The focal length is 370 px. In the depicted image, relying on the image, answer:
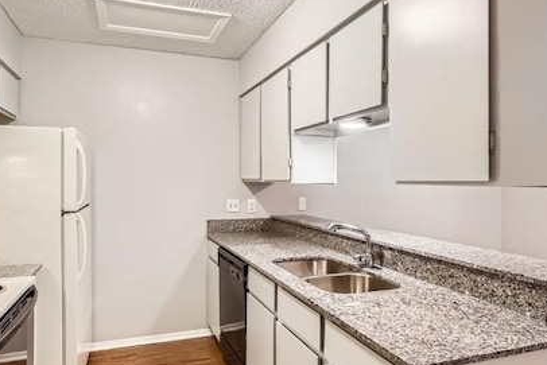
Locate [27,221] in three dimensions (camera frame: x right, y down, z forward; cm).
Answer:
(-145, 23, 208)

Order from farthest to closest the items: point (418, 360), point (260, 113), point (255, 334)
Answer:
point (260, 113) → point (255, 334) → point (418, 360)

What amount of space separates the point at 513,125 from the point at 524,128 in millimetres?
49

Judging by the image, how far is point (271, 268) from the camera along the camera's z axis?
2051mm

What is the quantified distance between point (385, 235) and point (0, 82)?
2.71 m

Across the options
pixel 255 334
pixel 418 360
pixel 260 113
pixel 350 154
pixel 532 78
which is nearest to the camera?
pixel 418 360

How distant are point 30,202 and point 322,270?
5.99 ft

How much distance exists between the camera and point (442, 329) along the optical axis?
1.28 meters

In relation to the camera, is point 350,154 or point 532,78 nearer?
point 532,78

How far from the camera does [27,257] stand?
82.0 inches

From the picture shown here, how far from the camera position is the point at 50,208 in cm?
213

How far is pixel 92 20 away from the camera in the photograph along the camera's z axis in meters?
2.58

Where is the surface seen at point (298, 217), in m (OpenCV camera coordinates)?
(0.21, 0.32, 3.47)

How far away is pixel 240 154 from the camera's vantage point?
348cm

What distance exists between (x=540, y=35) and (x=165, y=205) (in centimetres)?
272

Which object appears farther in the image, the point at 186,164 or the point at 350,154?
the point at 350,154

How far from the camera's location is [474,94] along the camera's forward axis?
1288 mm

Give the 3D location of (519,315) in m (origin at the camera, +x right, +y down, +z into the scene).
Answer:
(0.87, 0.48, 1.42)

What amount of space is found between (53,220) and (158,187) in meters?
1.11

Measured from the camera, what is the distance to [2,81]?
7.79 feet

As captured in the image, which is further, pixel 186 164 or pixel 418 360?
pixel 186 164

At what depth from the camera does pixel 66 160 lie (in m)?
2.17

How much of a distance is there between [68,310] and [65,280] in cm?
18
